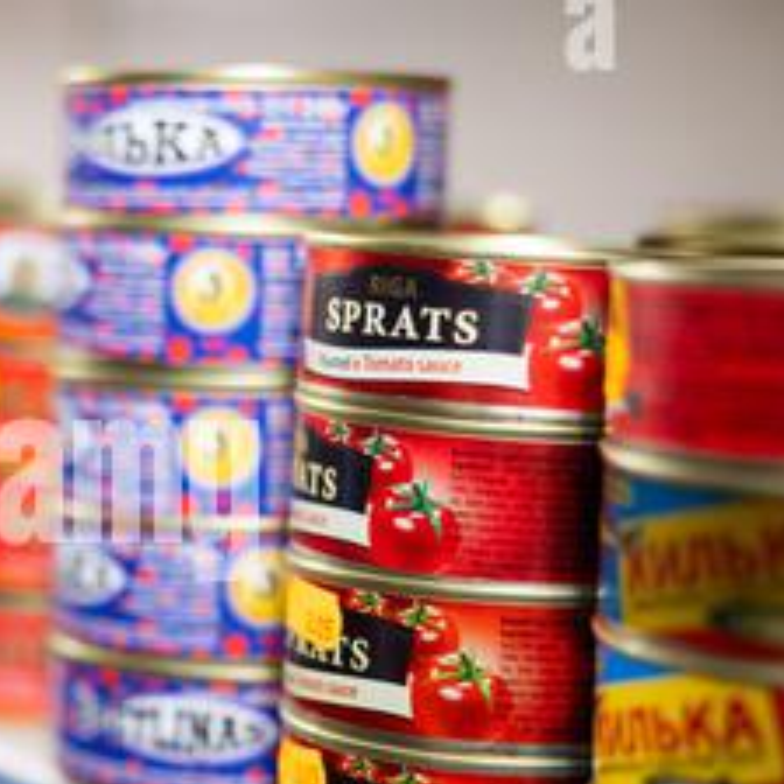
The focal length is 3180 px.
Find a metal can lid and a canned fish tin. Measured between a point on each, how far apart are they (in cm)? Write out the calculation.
Metal can lid: at (253, 78), depth ≈ 81.5 cm
Canned fish tin: at (257, 141), depth ≈ 82.0 cm
Offset across the image ≈ 1.6 cm
Depth offset = 82.0 - 81.5 = 0.5 cm
Distance = sqrt(offset across the image^2 + depth offset^2) = sqrt(1.6^2 + 0.5^2) = 1.7 cm
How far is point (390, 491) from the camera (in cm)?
76.0
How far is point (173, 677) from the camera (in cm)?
84.6
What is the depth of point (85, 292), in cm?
85.9
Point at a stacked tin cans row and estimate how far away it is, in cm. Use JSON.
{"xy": [201, 397], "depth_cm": 83.8}
